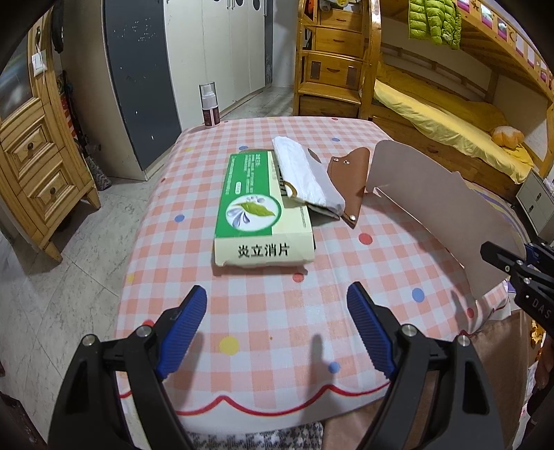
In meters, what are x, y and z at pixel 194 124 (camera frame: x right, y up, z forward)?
(-0.547, 0.728, 1.208)

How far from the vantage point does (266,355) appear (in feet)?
0.434

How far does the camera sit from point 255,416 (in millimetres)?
102

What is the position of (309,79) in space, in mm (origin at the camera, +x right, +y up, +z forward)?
(247, 1161, 1283)

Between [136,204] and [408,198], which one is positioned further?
[136,204]

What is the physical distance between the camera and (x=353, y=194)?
0.753 feet

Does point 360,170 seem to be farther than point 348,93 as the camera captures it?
No

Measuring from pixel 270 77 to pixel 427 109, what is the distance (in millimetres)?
1935

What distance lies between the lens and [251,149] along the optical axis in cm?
31.3

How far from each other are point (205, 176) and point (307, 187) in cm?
14.3

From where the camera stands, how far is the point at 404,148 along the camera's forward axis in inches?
7.16

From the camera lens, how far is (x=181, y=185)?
0.256 m

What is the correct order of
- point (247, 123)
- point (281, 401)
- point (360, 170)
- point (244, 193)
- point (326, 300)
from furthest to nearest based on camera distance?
1. point (247, 123)
2. point (360, 170)
3. point (244, 193)
4. point (326, 300)
5. point (281, 401)

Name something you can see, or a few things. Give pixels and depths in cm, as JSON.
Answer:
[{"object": "table", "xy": [277, 329], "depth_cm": 14.5}, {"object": "green medicine box", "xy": [259, 215], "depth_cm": 18.3}]

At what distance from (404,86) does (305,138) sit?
208.1cm

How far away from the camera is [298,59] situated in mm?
948

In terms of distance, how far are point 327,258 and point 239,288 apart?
8.1cm

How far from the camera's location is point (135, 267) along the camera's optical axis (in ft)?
0.593
